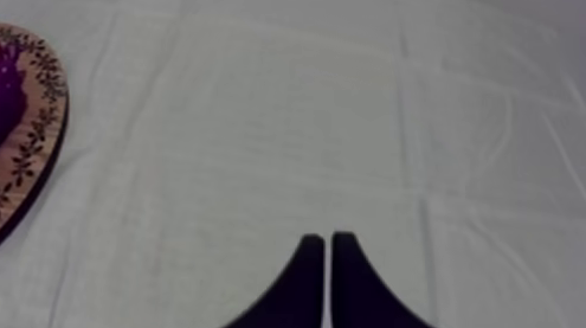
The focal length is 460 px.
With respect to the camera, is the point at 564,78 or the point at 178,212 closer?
the point at 178,212

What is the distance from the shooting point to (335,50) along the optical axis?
45.9 cm

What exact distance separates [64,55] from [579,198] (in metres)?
0.515

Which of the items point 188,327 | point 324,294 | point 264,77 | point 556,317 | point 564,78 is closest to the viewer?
point 324,294

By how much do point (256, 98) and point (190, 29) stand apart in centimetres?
12.2

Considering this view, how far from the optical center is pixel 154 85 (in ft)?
1.279

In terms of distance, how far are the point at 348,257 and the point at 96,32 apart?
42.3 centimetres

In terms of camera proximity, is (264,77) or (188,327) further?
(264,77)

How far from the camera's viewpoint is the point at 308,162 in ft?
1.170

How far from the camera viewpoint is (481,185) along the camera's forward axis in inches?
14.42

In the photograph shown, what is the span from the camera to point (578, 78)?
0.514 meters

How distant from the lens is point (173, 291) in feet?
0.885

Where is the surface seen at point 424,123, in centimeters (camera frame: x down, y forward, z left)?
(-3.7, 40.7, -11.9)

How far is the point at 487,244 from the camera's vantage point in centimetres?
32.6

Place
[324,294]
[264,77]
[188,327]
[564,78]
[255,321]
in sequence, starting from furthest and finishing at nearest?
[564,78]
[264,77]
[188,327]
[324,294]
[255,321]

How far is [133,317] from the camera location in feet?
0.834

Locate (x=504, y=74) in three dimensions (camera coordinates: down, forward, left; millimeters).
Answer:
(-105, 484, -243)

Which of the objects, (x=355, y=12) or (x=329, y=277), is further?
(x=355, y=12)

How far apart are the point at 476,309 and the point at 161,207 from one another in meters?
0.228

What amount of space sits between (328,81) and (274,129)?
85mm

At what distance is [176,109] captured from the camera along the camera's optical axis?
1.231ft

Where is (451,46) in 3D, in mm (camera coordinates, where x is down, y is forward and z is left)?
(-138, 503, -183)

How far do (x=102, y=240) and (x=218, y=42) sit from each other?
23.6 cm
